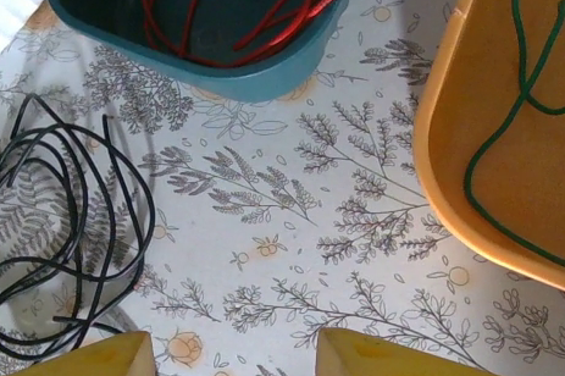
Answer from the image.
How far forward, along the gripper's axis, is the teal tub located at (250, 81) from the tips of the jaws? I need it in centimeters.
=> 15
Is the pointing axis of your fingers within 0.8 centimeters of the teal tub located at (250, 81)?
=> no
